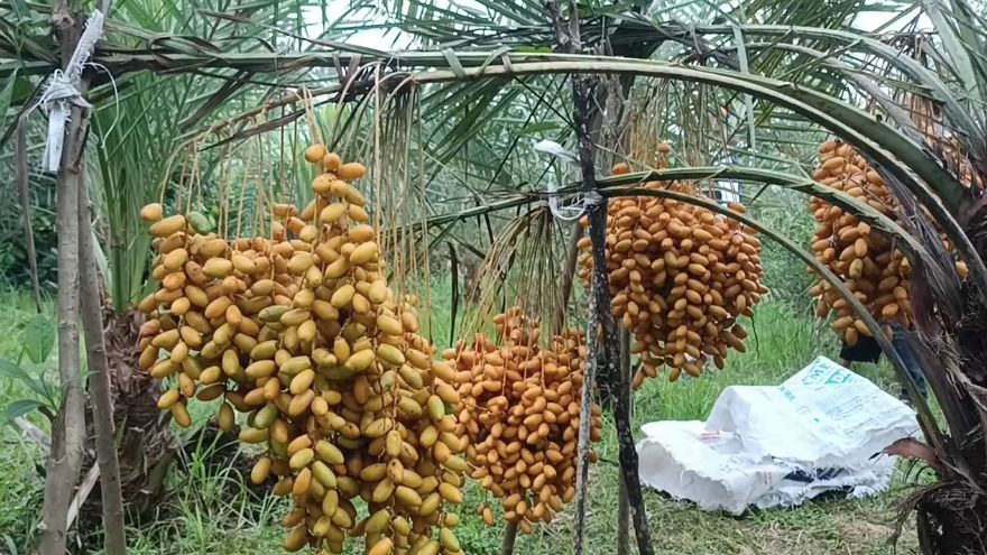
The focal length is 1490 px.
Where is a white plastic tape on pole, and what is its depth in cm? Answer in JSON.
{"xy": [67, 91], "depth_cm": 211.2}
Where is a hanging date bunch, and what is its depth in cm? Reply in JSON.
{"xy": [679, 278], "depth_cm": 272.6}
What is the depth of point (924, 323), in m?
2.54
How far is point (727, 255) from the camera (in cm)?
279.0
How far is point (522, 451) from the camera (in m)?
2.60
